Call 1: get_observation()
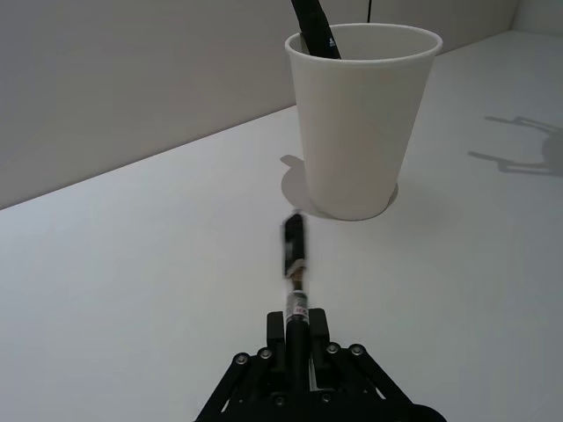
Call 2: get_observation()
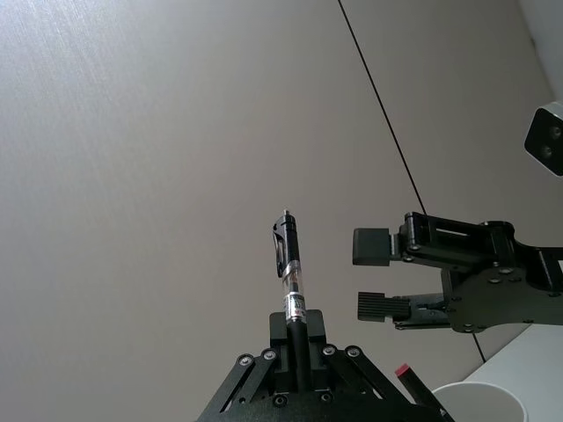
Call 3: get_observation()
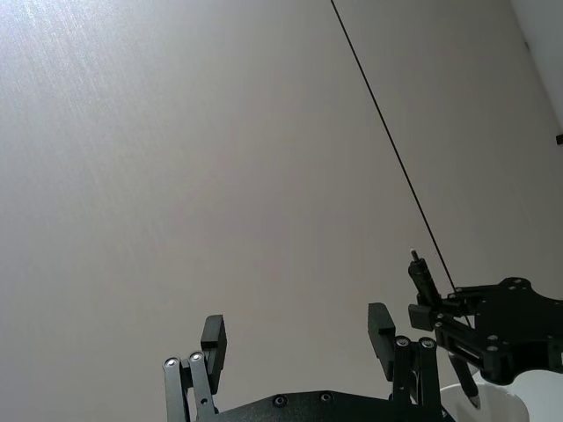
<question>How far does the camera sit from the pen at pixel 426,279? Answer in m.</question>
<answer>0.279 meters</answer>
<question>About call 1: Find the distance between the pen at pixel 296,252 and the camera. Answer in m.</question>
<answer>0.226 meters</answer>
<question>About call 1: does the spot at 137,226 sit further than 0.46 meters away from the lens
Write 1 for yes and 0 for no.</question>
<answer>0</answer>
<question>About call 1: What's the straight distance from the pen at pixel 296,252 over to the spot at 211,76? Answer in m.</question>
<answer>0.217 meters</answer>
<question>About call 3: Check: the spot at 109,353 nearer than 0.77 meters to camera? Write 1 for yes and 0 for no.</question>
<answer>1</answer>
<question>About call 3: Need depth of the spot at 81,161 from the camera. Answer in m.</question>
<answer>0.374 meters</answer>
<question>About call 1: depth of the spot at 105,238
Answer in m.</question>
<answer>0.251 meters</answer>
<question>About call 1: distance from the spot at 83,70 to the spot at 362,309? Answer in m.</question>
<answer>0.278 meters</answer>
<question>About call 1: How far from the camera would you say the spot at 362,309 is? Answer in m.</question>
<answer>0.192 meters</answer>
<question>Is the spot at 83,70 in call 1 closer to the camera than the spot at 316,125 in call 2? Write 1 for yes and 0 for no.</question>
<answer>1</answer>
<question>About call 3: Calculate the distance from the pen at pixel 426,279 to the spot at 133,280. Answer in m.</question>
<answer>0.294 meters</answer>
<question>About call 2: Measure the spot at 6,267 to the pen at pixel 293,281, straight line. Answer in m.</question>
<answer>0.318 meters</answer>
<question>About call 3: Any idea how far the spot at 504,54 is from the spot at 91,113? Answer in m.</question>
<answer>0.750 meters</answer>
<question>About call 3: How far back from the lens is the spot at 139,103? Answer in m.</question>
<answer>0.407 meters</answer>
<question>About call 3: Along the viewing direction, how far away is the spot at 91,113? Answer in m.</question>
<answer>0.387 meters</answer>
